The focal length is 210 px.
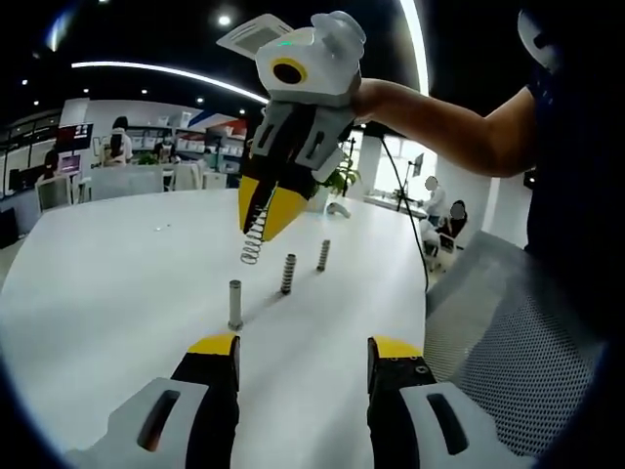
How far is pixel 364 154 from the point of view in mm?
4801

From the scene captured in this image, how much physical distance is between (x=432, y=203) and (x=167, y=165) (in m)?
4.33

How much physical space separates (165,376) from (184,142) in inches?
201.70

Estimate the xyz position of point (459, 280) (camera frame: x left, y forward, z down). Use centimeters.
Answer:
(-27.6, 30.4, 7.0)

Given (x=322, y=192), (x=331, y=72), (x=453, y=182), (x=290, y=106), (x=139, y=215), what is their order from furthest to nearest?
(x=453, y=182), (x=322, y=192), (x=139, y=215), (x=290, y=106), (x=331, y=72)

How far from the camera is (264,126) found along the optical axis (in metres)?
0.17

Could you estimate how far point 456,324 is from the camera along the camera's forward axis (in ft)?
0.80

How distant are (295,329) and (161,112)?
17.485ft

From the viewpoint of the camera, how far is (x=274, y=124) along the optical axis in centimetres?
16.4

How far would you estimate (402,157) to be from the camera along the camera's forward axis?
4393mm

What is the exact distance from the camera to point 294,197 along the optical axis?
15.6 cm

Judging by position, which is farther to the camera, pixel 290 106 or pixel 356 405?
pixel 290 106

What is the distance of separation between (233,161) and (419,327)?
4.55 metres

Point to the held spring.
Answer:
[253,240]

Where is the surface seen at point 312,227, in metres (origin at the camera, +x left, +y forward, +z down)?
(-0.008, 0.690, -0.053)

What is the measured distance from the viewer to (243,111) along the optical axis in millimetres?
4090

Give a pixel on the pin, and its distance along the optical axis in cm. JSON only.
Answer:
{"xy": [235, 304], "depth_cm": 19.2}

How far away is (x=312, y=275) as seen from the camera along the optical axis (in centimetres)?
36.3

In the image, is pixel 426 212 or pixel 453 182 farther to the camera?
pixel 453 182
